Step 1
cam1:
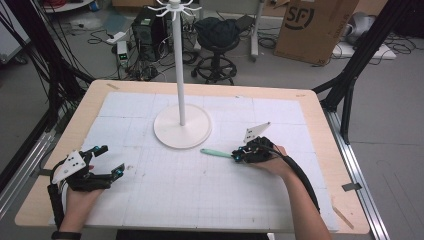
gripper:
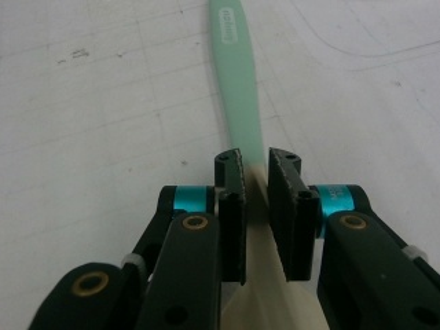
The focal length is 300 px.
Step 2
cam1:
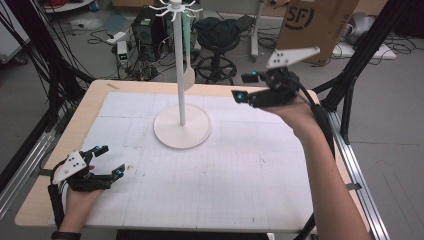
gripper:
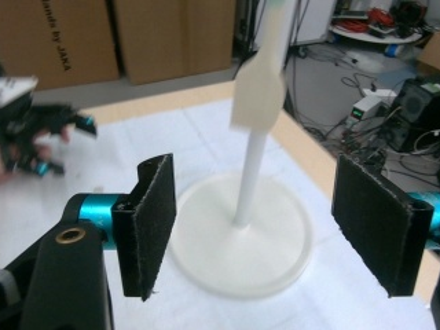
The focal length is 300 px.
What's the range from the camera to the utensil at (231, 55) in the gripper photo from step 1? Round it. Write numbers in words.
Five inches
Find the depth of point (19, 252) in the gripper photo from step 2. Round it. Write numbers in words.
Fifteen inches
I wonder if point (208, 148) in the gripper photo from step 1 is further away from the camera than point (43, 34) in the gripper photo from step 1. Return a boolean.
False
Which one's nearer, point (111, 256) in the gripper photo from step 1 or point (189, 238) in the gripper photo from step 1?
Point (189, 238) in the gripper photo from step 1
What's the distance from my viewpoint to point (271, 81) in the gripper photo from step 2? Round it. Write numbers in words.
Ten inches
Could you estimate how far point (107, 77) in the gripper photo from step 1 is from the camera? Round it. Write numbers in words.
Five inches
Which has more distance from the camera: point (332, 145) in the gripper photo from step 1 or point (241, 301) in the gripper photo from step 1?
Point (332, 145) in the gripper photo from step 1
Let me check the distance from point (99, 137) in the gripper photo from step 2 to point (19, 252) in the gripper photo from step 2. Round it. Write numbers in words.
Ten inches
